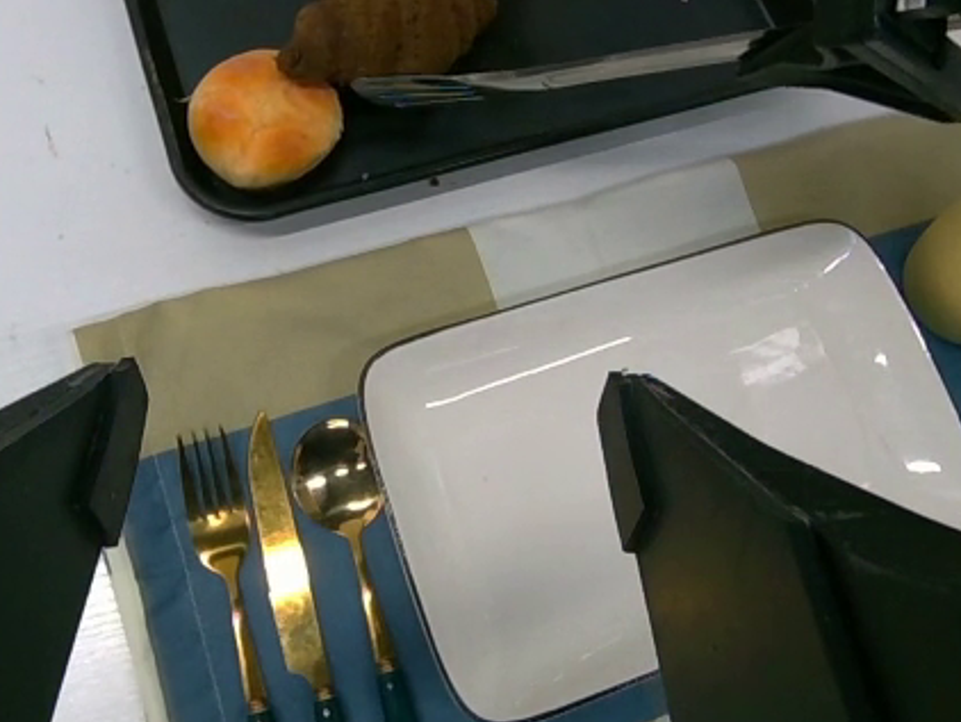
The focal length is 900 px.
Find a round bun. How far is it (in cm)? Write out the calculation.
Position in the image: (263, 117)
Opposite edges: (198, 82), (320, 162)
Size in pixels = √((320 − 198)² + (162 − 82)²) = 146 px
Physical size ≈ 6.4 cm
Distance = focal length × physical size ÷ size in pixels = 900 × 6.4 ÷ 146 = 39.5 cm
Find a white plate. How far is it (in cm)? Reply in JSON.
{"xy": [531, 488], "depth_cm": 37.4}
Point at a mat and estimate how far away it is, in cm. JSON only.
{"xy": [222, 340], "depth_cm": 38.6}
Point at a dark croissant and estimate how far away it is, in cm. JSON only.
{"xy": [388, 10], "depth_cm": 39.1}
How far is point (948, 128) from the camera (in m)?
0.459
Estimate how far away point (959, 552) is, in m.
0.076
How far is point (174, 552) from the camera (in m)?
0.360
